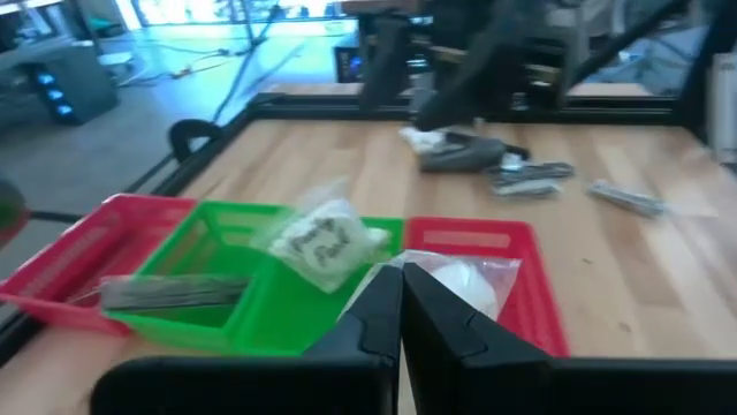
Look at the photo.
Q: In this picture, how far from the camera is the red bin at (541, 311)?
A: approx. 28 centimeters
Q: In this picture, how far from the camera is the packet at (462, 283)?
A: approx. 14 centimeters
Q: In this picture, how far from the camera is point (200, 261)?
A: approx. 39 centimeters
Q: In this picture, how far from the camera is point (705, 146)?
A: approx. 52 centimeters
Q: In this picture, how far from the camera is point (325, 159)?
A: approx. 57 centimeters
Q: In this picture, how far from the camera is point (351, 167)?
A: approx. 55 centimeters
